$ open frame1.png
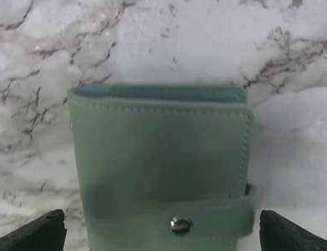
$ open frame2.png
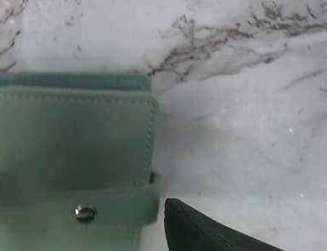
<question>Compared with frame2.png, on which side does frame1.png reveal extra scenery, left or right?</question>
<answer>Left</answer>
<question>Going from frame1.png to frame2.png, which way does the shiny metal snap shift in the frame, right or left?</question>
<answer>Left</answer>
